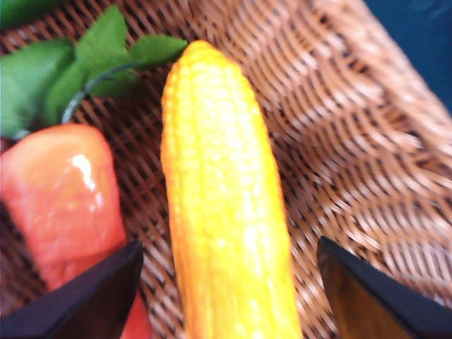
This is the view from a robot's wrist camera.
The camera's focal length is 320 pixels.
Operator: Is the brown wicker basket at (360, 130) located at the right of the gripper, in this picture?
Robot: Yes
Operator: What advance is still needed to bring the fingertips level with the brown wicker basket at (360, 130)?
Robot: 2.4 cm
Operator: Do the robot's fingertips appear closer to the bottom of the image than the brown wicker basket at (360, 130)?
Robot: Yes
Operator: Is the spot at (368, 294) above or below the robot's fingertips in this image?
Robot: Below
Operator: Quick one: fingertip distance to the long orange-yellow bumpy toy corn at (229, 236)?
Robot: 1.2 cm
